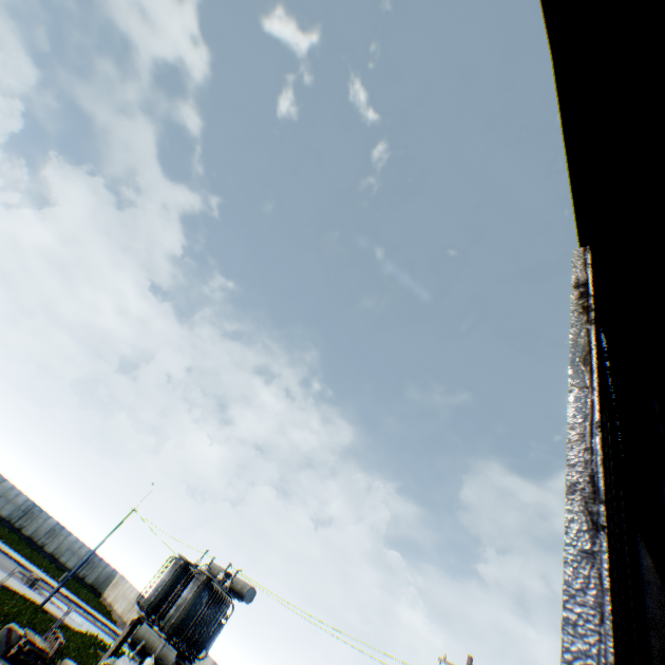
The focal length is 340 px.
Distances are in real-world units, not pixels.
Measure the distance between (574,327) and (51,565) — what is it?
5770cm

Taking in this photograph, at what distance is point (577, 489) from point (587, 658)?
0.96 meters

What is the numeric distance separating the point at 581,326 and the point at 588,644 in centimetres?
294

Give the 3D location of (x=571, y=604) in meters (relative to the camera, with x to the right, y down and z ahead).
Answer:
(1.33, 1.51, 1.88)

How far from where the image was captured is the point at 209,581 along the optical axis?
686 inches

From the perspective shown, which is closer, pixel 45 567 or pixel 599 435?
pixel 599 435

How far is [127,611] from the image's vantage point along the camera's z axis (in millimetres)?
42473

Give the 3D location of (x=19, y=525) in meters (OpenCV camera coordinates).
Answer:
(-38.50, 23.71, 41.83)

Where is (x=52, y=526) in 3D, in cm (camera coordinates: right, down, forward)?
(-3636, 2514, 4411)

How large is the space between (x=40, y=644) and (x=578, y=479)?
24.3m

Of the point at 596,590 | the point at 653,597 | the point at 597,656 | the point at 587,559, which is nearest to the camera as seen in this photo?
the point at 597,656

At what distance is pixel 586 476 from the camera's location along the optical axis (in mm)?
2391

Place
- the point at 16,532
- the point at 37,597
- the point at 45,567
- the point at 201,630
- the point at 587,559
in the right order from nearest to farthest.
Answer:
the point at 587,559
the point at 201,630
the point at 37,597
the point at 45,567
the point at 16,532

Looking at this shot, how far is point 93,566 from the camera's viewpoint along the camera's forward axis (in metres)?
46.9

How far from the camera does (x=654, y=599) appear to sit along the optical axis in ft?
20.8

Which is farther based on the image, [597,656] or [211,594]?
[211,594]

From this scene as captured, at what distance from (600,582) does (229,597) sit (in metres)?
21.4

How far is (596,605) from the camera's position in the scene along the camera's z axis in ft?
6.00

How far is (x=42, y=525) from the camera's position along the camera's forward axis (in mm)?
43421

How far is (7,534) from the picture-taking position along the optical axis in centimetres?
3709

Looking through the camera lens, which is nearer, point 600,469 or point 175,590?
point 600,469

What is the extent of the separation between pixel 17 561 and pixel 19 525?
13.8 m

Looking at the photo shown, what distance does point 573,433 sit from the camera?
2702 millimetres
